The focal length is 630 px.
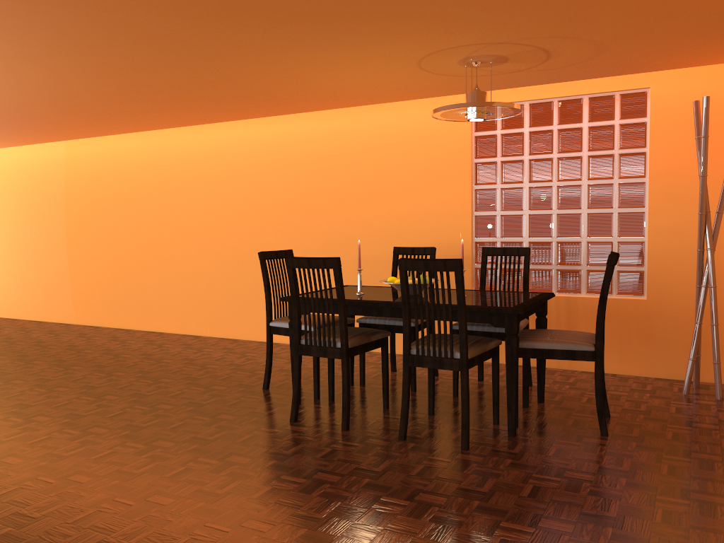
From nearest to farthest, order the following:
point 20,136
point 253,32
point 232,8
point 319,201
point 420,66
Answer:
point 232,8 < point 253,32 < point 420,66 < point 319,201 < point 20,136

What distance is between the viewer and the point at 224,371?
410 cm

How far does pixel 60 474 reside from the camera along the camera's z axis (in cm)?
242

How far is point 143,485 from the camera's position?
2.31 metres

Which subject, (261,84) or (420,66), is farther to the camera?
(261,84)

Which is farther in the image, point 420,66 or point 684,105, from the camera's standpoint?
point 684,105

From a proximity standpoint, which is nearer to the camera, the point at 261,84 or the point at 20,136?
the point at 261,84

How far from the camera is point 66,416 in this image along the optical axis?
3.17m

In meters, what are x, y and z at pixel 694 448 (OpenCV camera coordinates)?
(1.37, 0.73, 2.59)

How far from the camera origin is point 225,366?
4248 millimetres

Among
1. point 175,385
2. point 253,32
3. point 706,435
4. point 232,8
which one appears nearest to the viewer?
point 232,8

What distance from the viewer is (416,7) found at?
2234 millimetres

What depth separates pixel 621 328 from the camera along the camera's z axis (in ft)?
12.6

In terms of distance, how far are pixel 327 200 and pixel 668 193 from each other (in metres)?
2.32

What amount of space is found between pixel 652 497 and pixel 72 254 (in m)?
5.64

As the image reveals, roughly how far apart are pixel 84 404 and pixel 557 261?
2.92 meters

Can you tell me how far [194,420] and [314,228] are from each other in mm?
2089

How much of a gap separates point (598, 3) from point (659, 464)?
68.5 inches

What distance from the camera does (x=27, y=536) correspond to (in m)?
1.94

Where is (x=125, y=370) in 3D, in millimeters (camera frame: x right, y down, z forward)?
(-1581, 659, 4191)

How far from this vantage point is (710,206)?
3.56m

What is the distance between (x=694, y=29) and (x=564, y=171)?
1.44 m

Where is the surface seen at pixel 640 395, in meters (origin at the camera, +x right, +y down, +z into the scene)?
(1.50, 0.67, 3.38)
